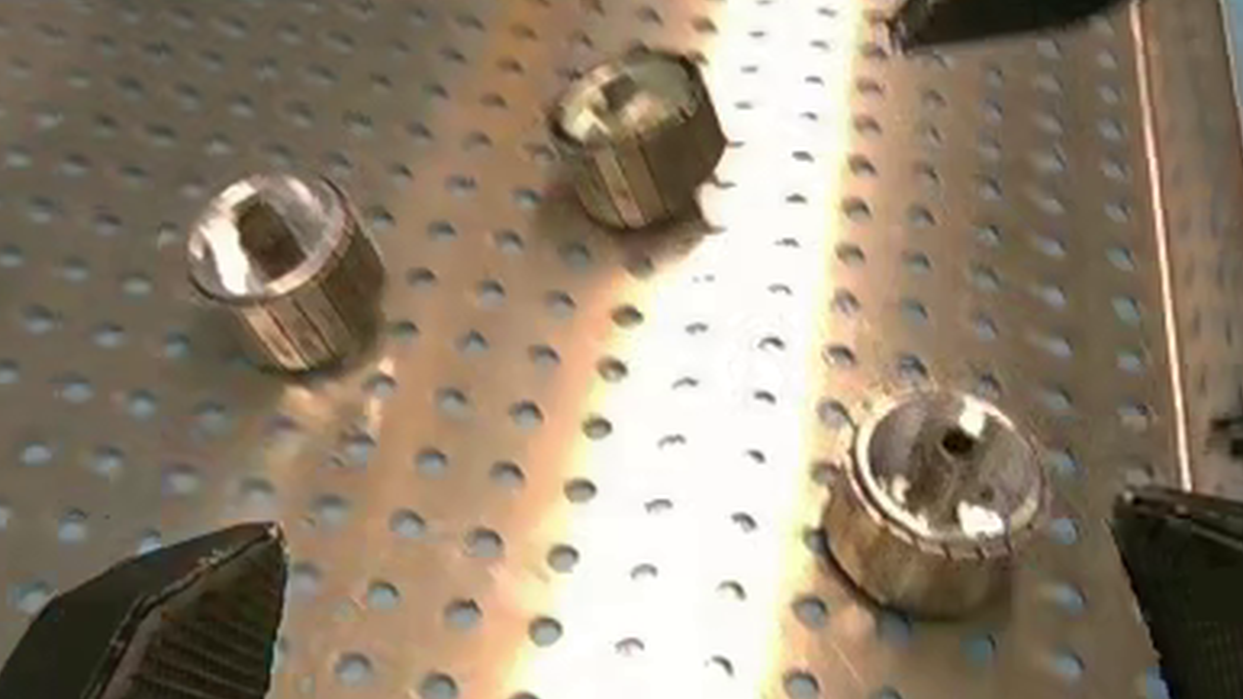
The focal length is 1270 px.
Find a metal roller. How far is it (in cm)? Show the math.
Location: (284, 259)
Endpoints: (235, 182), (339, 360)
Span in the image = √((339 − 235)² + (360 − 182)²) = 206 px
Real span ≈ 4.4 cm
Depth = focal length × real span ÷ span in the image = 1270 × 4.4 ÷ 206 = 27.1 cm
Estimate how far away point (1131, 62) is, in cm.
30.7
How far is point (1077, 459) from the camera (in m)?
0.242
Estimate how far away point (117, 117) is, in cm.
29.0
